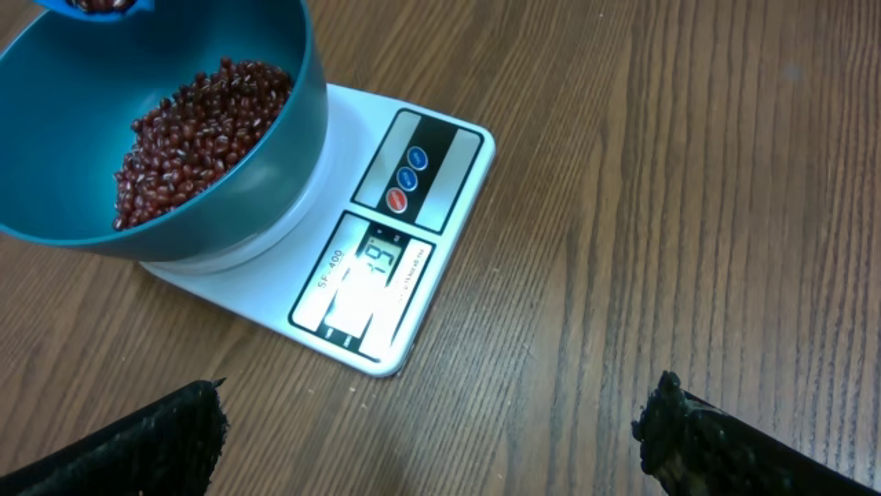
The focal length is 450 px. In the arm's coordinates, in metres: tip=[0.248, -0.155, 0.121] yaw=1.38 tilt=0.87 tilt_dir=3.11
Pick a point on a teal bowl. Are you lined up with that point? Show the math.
Teal bowl: at (90, 73)
Going straight down, the gripper lands at: (489, 426)
Gap right in the picture ~ -0.211 m
Gap up in the picture ~ 0.179 m
Picture right, in the arm's axes = (cos(yaw), sin(yaw)) = (cos(1.38), sin(1.38)) = (0.190, 0.982)
Picture up, in the arm's axes = (-sin(yaw), cos(yaw)) = (-0.982, 0.190)
Move = gap right * picture right + gap up * picture up = -0.211 * (0.190, 0.982) + 0.179 * (-0.982, 0.190) = (-0.216, -0.173) m
New position = tip + move = (0.248, -0.155) + (-0.216, -0.173) = (0.032, -0.328) m
Length of the move = sqrt((-0.216)**2 + (-0.173)**2) = 0.277 m
Lined up (within 0.02 m)? 0.277 >= 0.02, so no
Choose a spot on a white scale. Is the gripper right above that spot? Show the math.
White scale: at (332, 277)
Going straight down, the gripper lands at: (489, 426)
Gap right in the picture ~ -0.079 m
Gap up in the picture ~ 0.072 m
Picture right, in the arm's axes = (cos(yaw), sin(yaw)) = (cos(1.38), sin(1.38)) = (0.190, 0.982)
Picture up, in the arm's axes = (-sin(yaw), cos(yaw)) = (-0.982, 0.190)
Move = gap right * picture right + gap up * picture up = -0.079 * (0.190, 0.982) + 0.072 * (-0.982, 0.190) = (-0.086, -0.064) m
New position = tip + move = (0.248, -0.155) + (-0.086, -0.064) = (0.162, -0.219) m
Length of the move = sqrt((-0.086)**2 + (-0.064)**2) = 0.107 m
Lined up (within 0.02 m)? 0.107 >= 0.02, so no
